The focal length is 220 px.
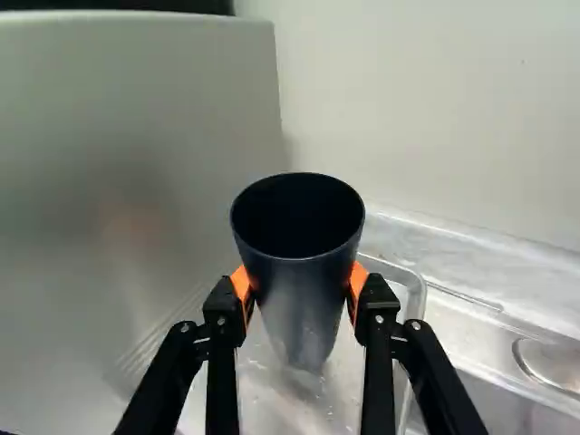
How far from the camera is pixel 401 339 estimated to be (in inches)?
4.56

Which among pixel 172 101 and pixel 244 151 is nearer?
pixel 172 101

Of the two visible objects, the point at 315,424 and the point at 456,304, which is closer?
the point at 315,424

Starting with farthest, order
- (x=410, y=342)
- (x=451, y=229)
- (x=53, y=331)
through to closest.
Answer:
1. (x=451, y=229)
2. (x=53, y=331)
3. (x=410, y=342)

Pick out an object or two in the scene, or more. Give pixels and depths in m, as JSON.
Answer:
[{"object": "metal tray", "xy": [412, 284], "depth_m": 0.325}]

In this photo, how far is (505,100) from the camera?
0.22 m

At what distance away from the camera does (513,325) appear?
0.943 ft

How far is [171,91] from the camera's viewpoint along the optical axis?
15.9 cm

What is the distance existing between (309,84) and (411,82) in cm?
13.5

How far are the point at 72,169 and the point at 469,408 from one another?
228 millimetres

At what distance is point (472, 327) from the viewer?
28.9 cm

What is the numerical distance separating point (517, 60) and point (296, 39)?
0.810ft

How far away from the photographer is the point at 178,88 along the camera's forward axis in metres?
0.16

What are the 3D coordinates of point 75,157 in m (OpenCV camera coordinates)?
(-0.130, -0.041, 0.124)

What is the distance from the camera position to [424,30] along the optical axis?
222mm

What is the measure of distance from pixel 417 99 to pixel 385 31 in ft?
0.27

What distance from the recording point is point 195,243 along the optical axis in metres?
0.22

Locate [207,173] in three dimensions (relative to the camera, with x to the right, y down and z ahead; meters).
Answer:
(-0.088, -0.052, 0.211)
